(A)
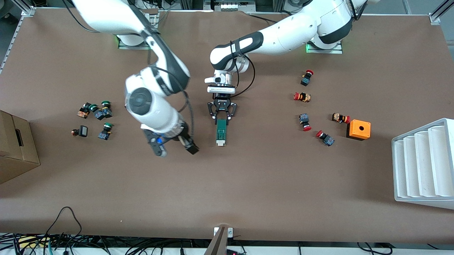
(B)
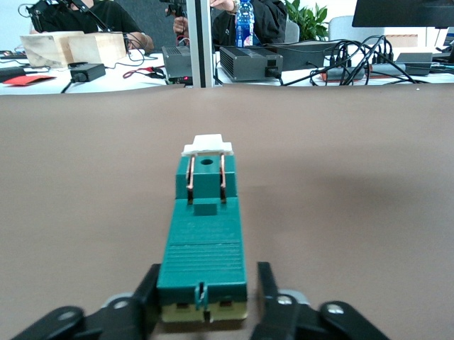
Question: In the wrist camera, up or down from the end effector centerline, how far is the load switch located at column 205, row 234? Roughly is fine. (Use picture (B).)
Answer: 3 cm up

